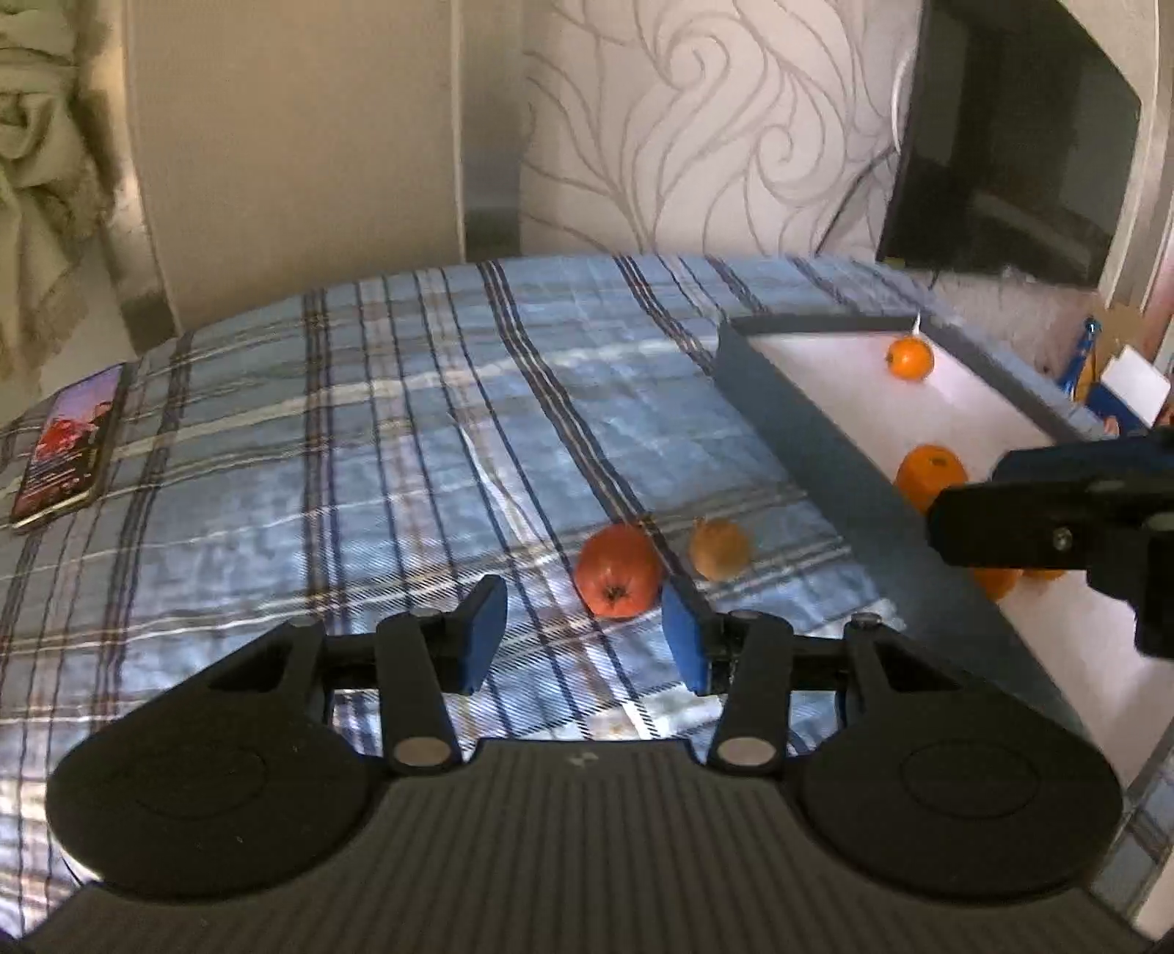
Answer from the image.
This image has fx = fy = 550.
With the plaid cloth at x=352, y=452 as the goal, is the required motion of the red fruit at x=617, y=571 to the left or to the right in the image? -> left
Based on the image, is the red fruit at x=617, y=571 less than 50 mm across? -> yes
